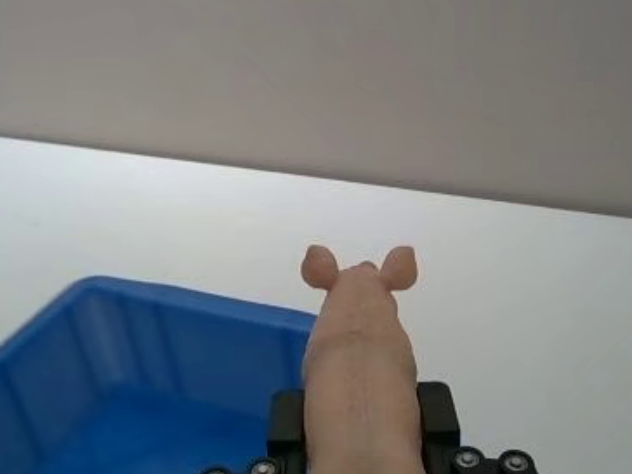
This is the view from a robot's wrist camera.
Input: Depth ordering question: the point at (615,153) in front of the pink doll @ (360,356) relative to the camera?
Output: No.
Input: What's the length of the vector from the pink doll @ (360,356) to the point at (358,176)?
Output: ~44.7 centimeters.
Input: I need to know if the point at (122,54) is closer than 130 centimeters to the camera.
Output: Yes.
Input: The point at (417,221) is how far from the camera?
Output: ~52.9 centimeters.
